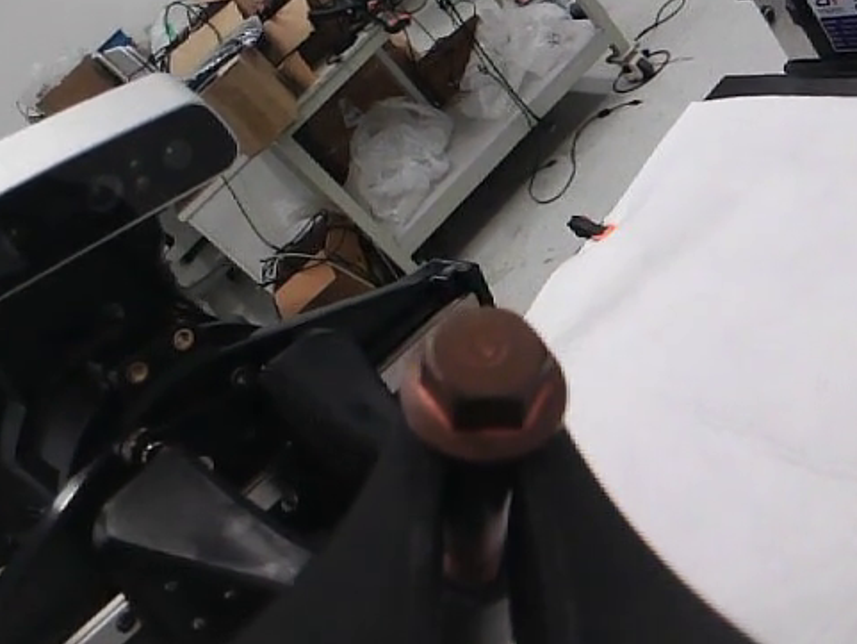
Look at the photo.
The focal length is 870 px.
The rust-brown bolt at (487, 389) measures 0.018 m across.
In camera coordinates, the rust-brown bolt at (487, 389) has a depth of 0.099 m.
